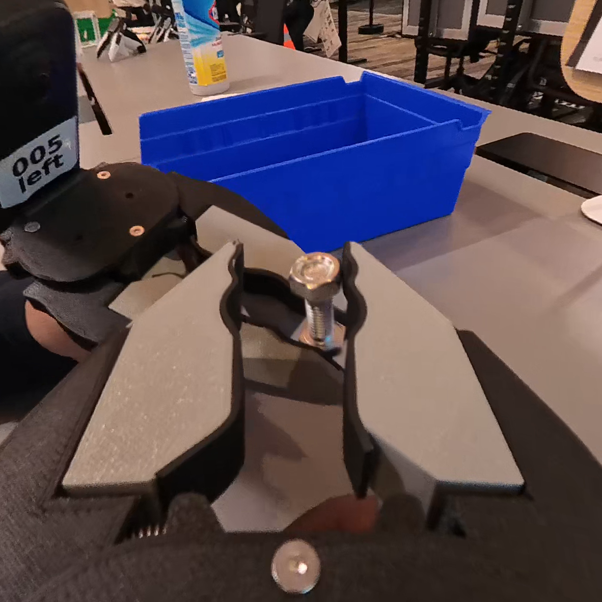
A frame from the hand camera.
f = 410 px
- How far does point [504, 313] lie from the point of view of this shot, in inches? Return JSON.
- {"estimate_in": 12.2}
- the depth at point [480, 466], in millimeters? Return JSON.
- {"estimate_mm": 67}
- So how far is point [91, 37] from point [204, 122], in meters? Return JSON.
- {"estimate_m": 1.579}
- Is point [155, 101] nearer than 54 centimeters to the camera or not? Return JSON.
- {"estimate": false}
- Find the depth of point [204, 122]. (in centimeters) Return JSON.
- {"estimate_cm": 45.6}
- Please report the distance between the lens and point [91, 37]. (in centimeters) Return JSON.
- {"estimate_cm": 157.6}
